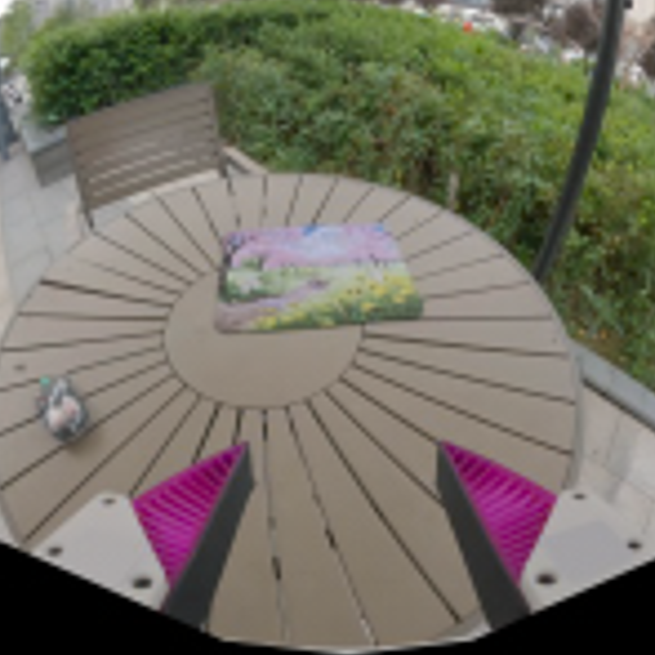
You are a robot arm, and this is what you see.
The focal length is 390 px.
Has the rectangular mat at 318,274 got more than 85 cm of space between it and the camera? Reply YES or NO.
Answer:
NO.
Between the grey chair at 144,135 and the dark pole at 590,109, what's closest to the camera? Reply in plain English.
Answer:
Between the grey chair at 144,135 and the dark pole at 590,109, the one more in the foreground is the dark pole.
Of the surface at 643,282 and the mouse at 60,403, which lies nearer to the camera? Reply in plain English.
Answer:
Depth-wise, of the surface at 643,282 and the mouse at 60,403, the nearer is the mouse at 60,403.
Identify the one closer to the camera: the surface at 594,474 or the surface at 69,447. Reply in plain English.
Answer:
Comparing how far the surface at 594,474 and the surface at 69,447 are from the camera, the nearer is the surface at 69,447.
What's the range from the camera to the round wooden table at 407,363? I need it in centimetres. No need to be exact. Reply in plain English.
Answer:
The estimated depth of the round wooden table at 407,363 from the camera is 45 cm.
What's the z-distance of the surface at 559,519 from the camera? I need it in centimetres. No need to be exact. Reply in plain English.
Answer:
The surface at 559,519 sits 8 cm from the camera.
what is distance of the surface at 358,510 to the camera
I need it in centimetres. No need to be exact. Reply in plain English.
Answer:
The surface at 358,510 is at a depth of 33 cm.
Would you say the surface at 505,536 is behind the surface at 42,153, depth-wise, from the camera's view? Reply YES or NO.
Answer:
NO.
